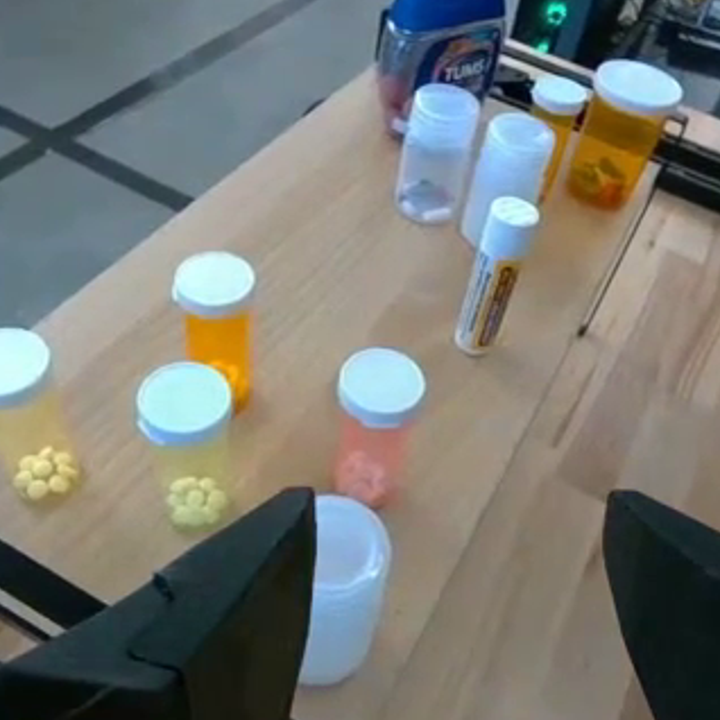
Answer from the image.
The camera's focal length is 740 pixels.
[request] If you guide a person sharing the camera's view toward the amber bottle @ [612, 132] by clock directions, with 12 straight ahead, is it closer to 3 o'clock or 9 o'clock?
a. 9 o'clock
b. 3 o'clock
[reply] b
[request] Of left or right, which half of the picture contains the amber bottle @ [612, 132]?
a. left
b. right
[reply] b
